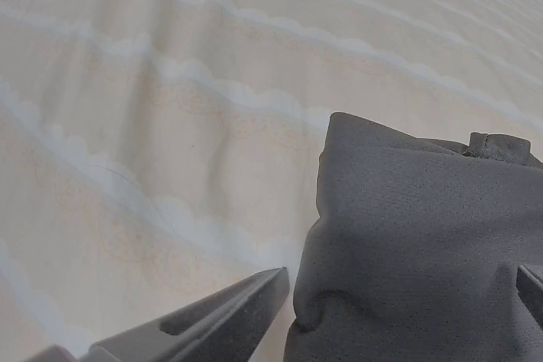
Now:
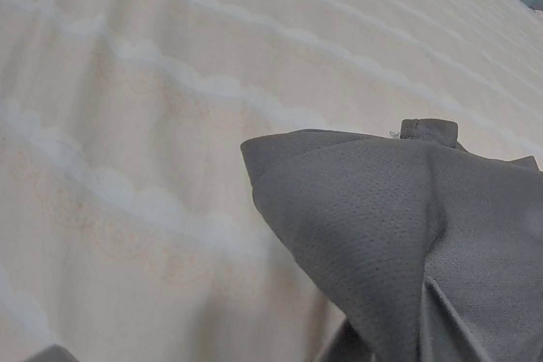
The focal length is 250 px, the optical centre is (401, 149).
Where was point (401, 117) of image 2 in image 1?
[468, 130]
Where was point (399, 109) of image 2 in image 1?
[462, 119]
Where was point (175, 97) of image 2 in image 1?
[234, 118]
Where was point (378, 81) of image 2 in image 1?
[438, 89]
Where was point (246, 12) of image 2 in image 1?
[296, 24]
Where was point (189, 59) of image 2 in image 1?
[243, 78]
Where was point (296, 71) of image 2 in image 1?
[356, 84]
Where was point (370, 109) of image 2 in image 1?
[434, 120]
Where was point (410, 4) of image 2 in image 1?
[456, 4]
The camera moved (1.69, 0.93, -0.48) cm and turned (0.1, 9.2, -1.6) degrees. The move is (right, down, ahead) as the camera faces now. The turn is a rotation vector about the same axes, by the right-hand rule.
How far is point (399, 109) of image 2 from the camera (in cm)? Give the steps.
Same point in image 1: (462, 119)
Lens distortion: small
Without the rotation = (462, 119) rotated by (-0.1, -9.2, 1.6) degrees = (422, 121)
Shift in x = 422 - 399 = 23 px
Pixels from centre = 422 - 401 = 21 px
Depth = (focal length * move right - pixels from centre * move ahead) / shift = (250 * 1.69 - 21 * (-0.48)) / 23 = (422.5 - (-10.08)) / 23 = 432.58 / 23 = 18.8 cm
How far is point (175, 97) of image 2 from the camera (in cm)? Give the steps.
Same point in image 1: (234, 118)
Lens distortion: too large to triangulate
Depth by eye: about 10.1 cm
